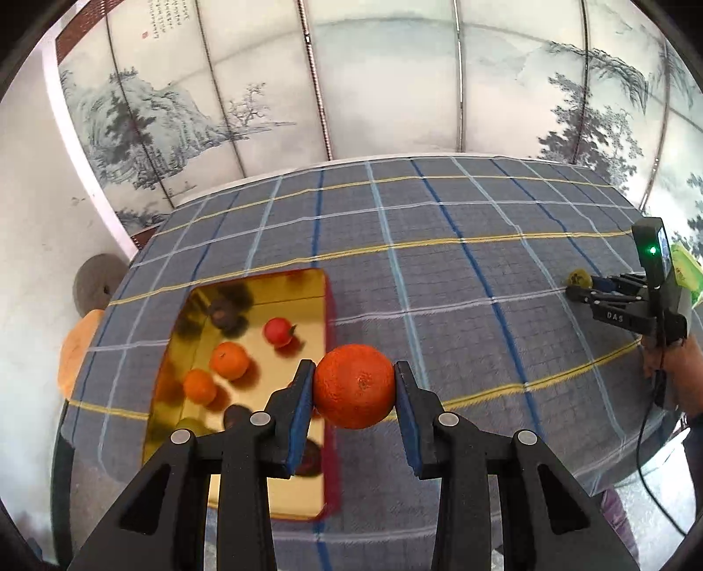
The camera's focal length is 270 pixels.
Between the dark fruit at pixel x=222, y=313 and the painted folding screen at pixel x=352, y=88, which is further from where the shot was taken?
a) the painted folding screen
b) the dark fruit
Answer: a
Width of the red fruit at pixel x=278, y=332 please.
a) 7 centimetres
b) 15 centimetres
c) 3 centimetres
Answer: c
What's the z-distance of the gold tin tray at pixel x=293, y=498 from the camera?
a) 8 centimetres
b) 4 centimetres
c) 2 centimetres
d) 18 centimetres
Answer: d
